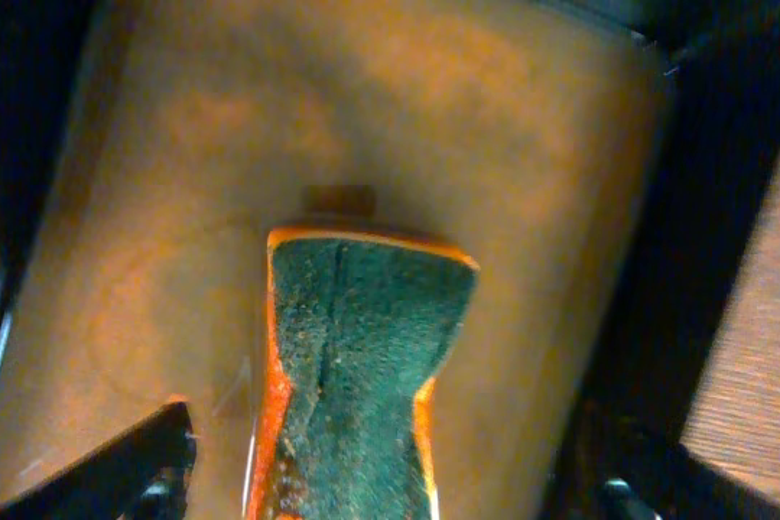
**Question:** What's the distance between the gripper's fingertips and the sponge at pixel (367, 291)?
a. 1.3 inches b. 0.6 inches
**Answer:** a

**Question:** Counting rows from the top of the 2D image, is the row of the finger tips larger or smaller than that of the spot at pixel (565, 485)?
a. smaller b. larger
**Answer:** a

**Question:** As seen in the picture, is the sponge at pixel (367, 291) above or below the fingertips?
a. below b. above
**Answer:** b

